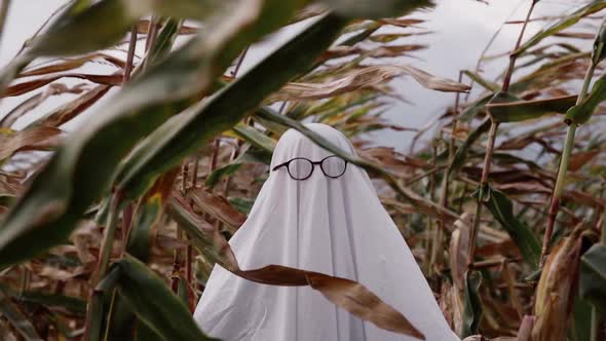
As for the spot at x=172, y=149 and the eyeglass frame, the farther away is the eyeglass frame.
As for the stem at pixel x=564, y=168 and the corn leaf at pixel x=223, y=107, the farther away is the stem.
As for the spot at x=238, y=31 and the spot at x=387, y=279, the farther away is the spot at x=387, y=279.
